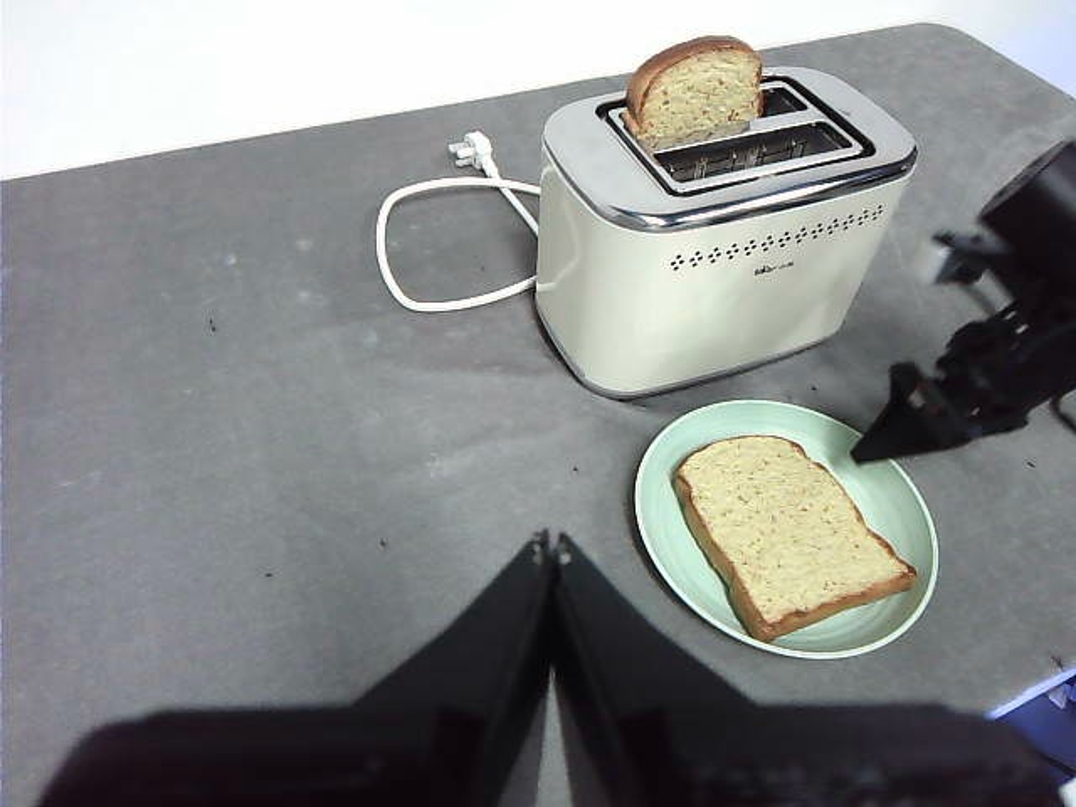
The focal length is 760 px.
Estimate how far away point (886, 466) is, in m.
0.54
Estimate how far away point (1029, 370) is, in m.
0.43
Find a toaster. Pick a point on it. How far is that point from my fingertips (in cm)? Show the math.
Where the fingertips would meet: at (550, 557), depth ≈ 13.3 cm
Toaster: at (696, 261), depth ≈ 49.5 cm
Ahead = object depth − fingertip depth = 49.5 − 13.3 = 36.2 cm
Right of the fingertips ≈ 9.5 cm
Down from the fingertips ≈ -11.9 cm
Total distance = √(ahead² + right² + down²) = √(36.2² + 9.5² + (-11.9)²) = 39.3 cm
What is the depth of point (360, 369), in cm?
61.5
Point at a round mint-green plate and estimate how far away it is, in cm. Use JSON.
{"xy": [880, 488], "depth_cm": 53.9}
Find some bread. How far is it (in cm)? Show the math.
Location: (779, 528)
Edges: (739, 437), (837, 611)
Apparent size = √((837 − 739)² + (611 − 437)²) = 200 px
True size ≈ 14.1 cm
Distance from the camera = focal length × true size / apparent size = 760 × 14.1 / 200 = 53.6 cm
